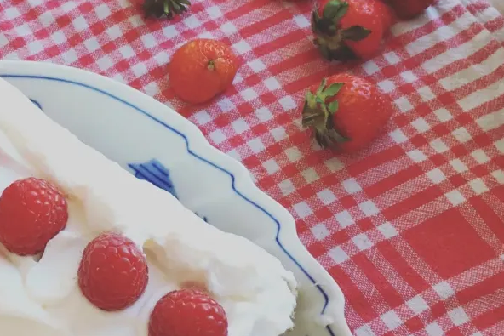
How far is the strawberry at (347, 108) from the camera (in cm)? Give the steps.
Edge pixels: (301, 112), (392, 112)
Physical size ~ 3.6 cm
Size in the image = 392 - 301 = 91 px
Focal length ~ 1040 px
Depth = focal length * physical size / size in the image = 1040 * 3.6 / 91 = 41.1 cm
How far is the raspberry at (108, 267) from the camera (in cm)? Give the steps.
Edge pixels: (112, 232), (112, 312)
Physical size ~ 2.4 cm
Size in the image = 312 - 232 = 80 px
Depth = focal length * physical size / size in the image = 1040 * 2.4 / 80 = 31.2 cm
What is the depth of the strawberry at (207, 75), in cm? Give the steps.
Edge pixels: (168, 67), (238, 67)
Physical size ~ 2.9 cm
Size in the image = 238 - 168 = 70 px
Depth = focal length * physical size / size in the image = 1040 * 2.9 / 70 = 43.1 cm
